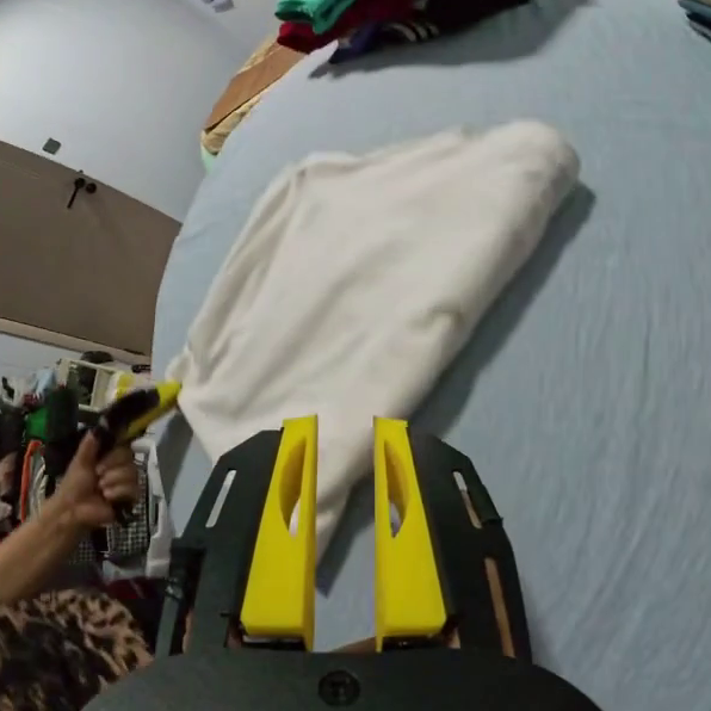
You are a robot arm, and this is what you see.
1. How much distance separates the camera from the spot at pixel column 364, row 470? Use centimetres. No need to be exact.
about 22 centimetres
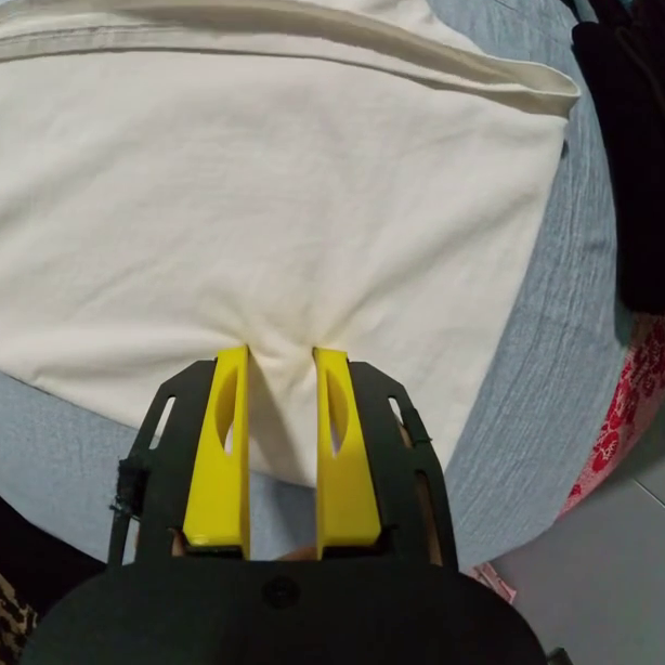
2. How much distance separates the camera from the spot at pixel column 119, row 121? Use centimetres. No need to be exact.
about 15 centimetres
